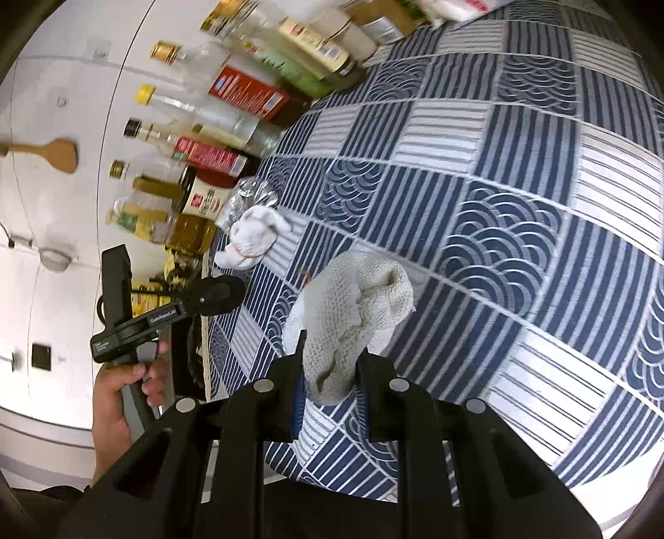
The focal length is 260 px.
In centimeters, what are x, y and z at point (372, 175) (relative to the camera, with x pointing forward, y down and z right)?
(21.7, -9.0, 3.9)

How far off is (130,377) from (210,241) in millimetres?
368

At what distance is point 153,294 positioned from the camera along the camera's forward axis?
2.310 ft

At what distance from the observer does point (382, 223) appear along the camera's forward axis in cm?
20.0

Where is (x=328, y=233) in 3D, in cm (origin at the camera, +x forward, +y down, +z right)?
(24.6, -4.1, -0.1)

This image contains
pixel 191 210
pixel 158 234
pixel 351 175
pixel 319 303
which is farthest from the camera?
pixel 158 234

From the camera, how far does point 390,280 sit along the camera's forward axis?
118mm

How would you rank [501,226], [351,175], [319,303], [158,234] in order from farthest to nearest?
[158,234]
[351,175]
[501,226]
[319,303]

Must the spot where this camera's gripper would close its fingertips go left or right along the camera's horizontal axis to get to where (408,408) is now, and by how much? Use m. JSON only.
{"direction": "right", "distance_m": 0.022}

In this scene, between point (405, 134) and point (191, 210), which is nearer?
point (405, 134)

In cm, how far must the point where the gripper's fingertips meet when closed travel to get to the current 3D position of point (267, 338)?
18.4

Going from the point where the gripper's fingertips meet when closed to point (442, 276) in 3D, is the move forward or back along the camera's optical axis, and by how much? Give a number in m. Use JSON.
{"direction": "forward", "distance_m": 0.029}

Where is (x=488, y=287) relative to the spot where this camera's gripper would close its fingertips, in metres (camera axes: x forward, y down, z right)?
(0.005, -0.029, 0.096)

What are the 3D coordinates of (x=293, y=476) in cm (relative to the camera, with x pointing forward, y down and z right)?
(22.2, 22.9, -4.0)

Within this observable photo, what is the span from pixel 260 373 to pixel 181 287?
1.832 ft

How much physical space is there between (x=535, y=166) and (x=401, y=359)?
0.16 m

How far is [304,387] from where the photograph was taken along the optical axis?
89mm

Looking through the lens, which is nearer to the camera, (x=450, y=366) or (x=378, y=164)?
(x=450, y=366)

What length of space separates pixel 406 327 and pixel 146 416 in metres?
0.29

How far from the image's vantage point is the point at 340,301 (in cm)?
10.4

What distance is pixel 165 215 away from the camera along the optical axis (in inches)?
16.82

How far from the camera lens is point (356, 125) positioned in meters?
0.24

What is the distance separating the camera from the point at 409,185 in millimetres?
187

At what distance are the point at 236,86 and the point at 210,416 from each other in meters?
0.37

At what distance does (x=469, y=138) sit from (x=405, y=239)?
0.315 ft

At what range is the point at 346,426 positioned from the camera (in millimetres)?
189
